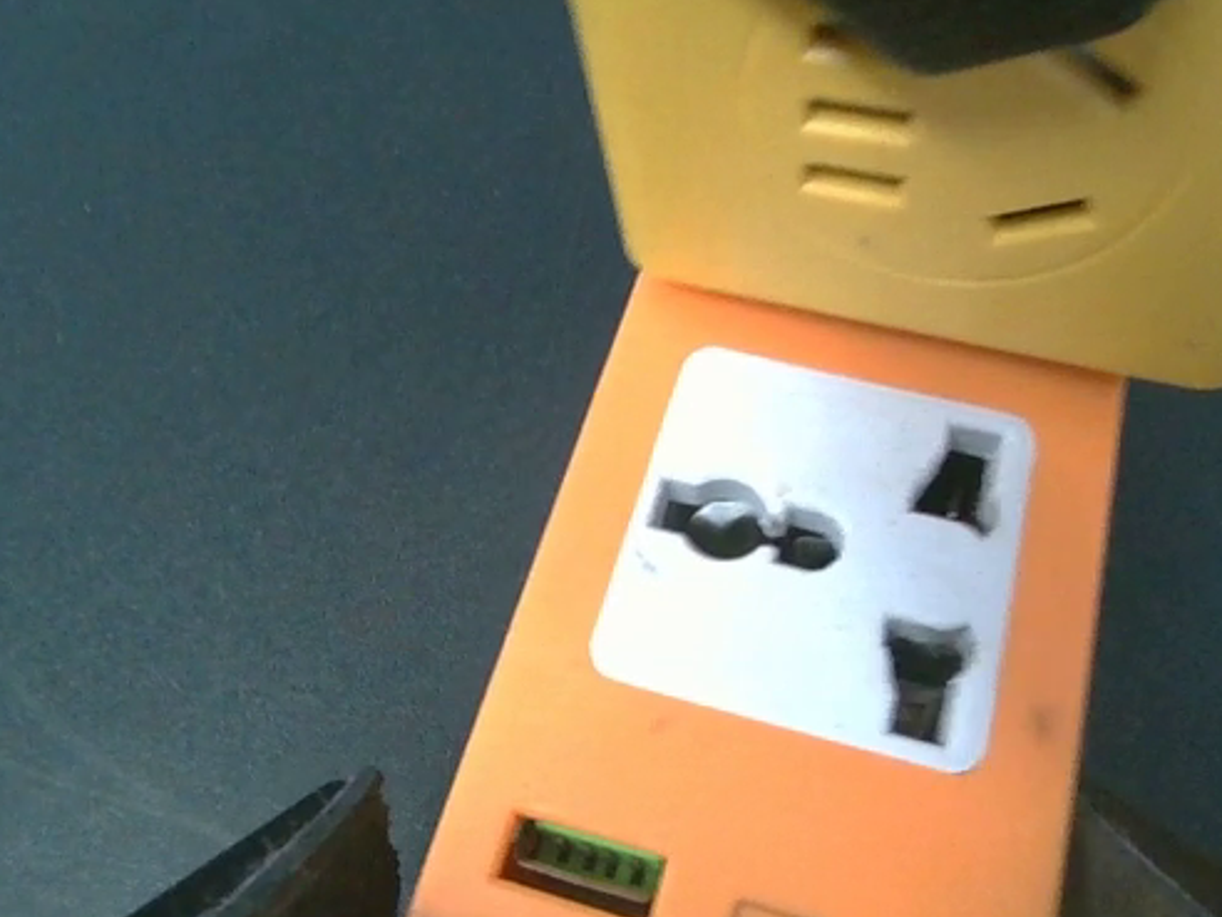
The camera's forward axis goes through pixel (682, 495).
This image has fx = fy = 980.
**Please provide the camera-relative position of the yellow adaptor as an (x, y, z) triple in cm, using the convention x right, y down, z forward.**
[3.0, -2.0, 6.6]

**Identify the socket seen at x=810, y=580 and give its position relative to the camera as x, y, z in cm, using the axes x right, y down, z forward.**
[1.1, 0.7, 8.4]

